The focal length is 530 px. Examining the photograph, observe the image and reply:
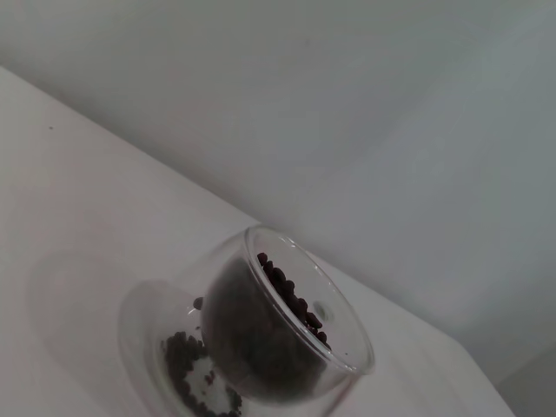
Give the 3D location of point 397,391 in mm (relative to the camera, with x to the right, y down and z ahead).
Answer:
(123, 178, 524)

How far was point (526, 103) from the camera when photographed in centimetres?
58.1

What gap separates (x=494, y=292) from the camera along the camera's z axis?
854 millimetres

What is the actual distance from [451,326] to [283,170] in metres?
0.514

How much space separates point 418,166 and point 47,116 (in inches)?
15.29

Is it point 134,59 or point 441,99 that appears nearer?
point 134,59

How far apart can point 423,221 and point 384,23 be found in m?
0.288

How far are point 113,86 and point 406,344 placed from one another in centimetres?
46.5

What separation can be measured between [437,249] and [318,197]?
0.238 meters

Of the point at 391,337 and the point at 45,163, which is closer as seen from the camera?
the point at 45,163

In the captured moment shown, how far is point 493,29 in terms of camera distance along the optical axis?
1.632 ft

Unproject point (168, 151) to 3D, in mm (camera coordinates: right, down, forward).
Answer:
(-89, -51, 459)

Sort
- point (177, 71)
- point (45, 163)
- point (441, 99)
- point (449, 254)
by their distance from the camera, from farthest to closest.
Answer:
point (449, 254) → point (441, 99) → point (177, 71) → point (45, 163)

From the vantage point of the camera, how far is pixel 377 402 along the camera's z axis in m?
0.468

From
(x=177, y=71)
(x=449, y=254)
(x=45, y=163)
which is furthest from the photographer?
(x=449, y=254)

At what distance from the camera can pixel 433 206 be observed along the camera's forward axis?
647 millimetres

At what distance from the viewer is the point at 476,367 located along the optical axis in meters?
0.876

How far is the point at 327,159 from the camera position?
53.2 centimetres

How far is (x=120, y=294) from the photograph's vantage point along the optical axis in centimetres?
28.0

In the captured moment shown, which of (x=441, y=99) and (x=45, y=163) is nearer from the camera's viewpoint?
(x=45, y=163)

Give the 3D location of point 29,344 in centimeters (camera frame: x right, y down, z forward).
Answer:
(-9.7, 5.4, 21.5)

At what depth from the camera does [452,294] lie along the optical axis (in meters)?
0.810

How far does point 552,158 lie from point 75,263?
1.979 ft
